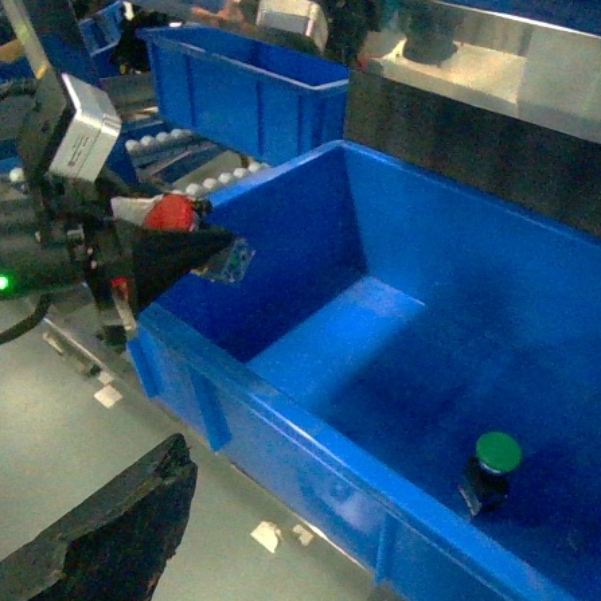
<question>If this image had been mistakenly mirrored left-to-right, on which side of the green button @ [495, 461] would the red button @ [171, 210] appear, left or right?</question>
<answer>Right.</answer>
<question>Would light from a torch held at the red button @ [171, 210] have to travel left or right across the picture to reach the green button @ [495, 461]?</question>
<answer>Right.</answer>
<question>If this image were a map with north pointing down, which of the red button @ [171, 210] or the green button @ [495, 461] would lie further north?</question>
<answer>The green button.</answer>
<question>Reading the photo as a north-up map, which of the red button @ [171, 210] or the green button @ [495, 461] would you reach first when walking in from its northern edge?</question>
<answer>The red button.</answer>
